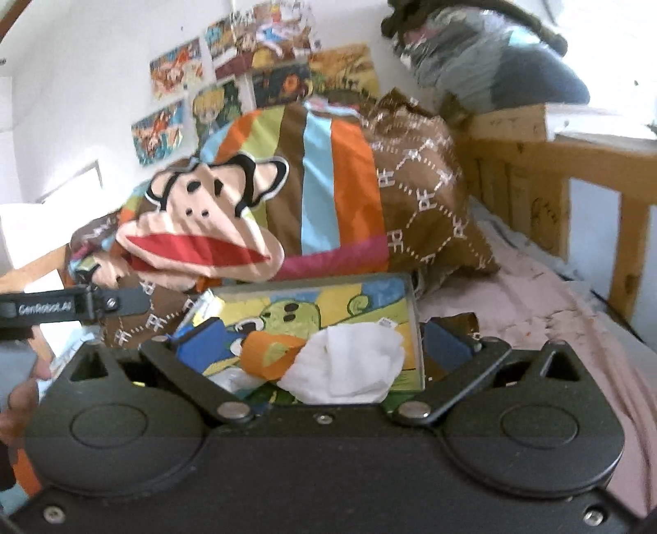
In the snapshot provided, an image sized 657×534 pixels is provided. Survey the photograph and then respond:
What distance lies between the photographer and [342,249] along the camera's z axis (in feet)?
1.596

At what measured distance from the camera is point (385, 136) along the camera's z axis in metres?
0.638

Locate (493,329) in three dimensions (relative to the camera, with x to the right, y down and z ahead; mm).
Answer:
(209, 100, 347)

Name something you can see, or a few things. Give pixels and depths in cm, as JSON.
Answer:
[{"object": "orange cuff", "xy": [269, 355], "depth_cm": 32.8}, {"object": "box", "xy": [412, 311], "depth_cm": 39.8}]

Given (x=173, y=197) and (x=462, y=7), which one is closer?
(x=173, y=197)

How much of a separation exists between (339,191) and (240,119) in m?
0.478

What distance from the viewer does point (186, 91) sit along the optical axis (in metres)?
1.249

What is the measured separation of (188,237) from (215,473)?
55.2 centimetres

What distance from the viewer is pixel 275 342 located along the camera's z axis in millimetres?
340

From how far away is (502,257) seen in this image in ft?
1.712

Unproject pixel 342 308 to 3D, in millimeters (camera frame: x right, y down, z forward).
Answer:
(18, 88, 471)

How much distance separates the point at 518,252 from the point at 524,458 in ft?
1.930

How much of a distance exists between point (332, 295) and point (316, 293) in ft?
0.096

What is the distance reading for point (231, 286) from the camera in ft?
1.750

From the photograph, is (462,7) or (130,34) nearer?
(462,7)

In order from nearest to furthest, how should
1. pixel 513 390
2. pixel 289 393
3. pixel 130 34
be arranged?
pixel 513 390 → pixel 289 393 → pixel 130 34

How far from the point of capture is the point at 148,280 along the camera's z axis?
1.675 feet

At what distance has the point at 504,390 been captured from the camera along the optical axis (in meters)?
0.056
